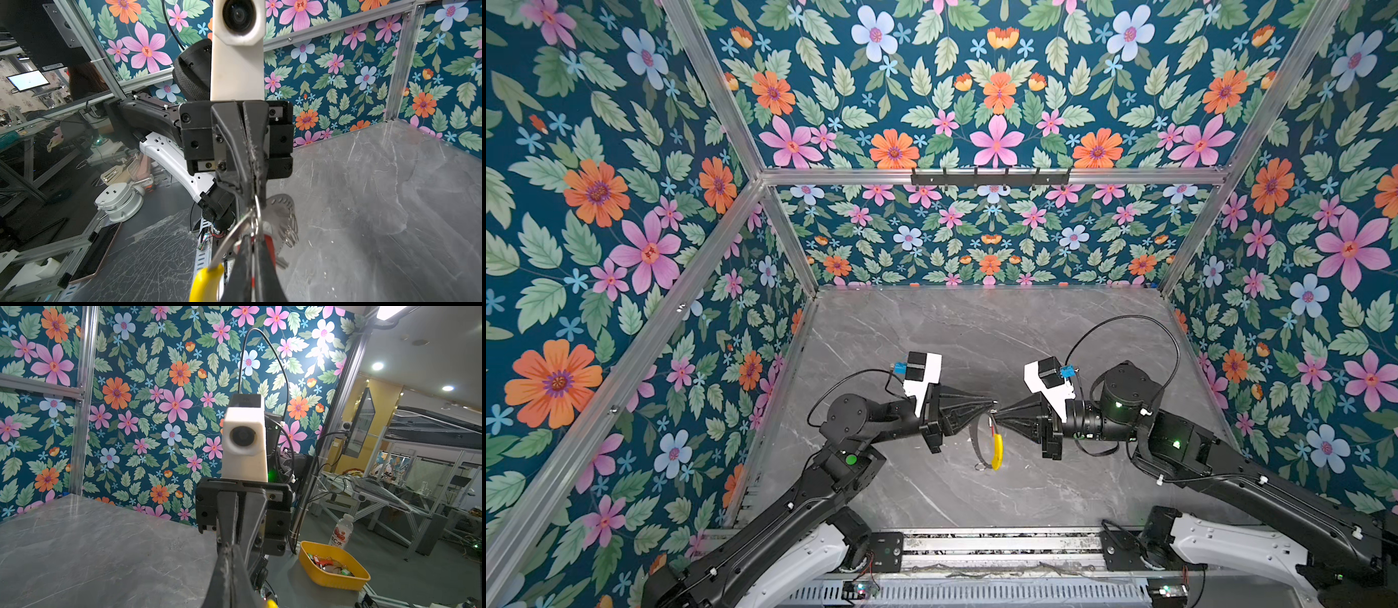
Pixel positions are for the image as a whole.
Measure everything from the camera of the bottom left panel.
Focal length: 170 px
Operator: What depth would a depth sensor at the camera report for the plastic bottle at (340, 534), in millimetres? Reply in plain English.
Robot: The plastic bottle at (340, 534) sits about 794 millimetres away.
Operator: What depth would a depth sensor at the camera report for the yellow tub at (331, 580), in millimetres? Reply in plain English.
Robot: The yellow tub at (331, 580) sits about 602 millimetres away.
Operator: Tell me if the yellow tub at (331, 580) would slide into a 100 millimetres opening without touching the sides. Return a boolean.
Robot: false
